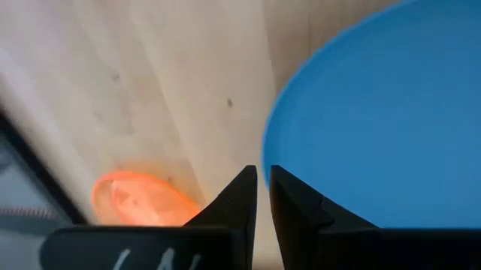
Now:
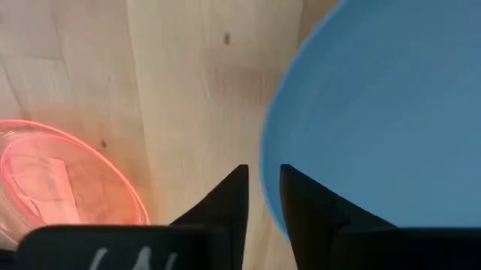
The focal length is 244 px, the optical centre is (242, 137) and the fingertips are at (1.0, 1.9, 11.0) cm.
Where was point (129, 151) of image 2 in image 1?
[186, 182]
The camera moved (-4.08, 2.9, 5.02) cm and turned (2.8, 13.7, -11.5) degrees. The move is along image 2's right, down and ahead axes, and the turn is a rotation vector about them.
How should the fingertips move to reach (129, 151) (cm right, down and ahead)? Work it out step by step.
Same point in image 1: (186, 182)
Lens distortion: small
Corrected for the turn = (186, 182) rotated by (-2.8, -13.7, 11.5) degrees = (109, 180)
Parallax in y = 180 − 151 = 29 px
Pixels from centre = 180 − 137 = 43 px
Depth = (focal length × move down − pixels from centre × move ahead) ÷ parallax = (244 × 2.9 − 43 × 5.02) ÷ 29 = (707.6 − 215.86) ÷ 29 = 491.74 ÷ 29 = 17.0 cm
Right of the camera = (x − centre x) × depth ÷ focal length = (129 − 242) × 17.0 ÷ 244 = -7.9 cm
Down from the camera = (y − centre y) × depth ÷ focal length = (151 − 137) × 17.0 ÷ 244 = 1.0 cm
From the fingertips = (right, down, depth) − fingertips = (-7.9, 1.0, 17.0) − (1.0, 1.9, 11.0) = (-8.9, -0.9, 6.0) cm
If I closed now, would that point be between the fingertips? no
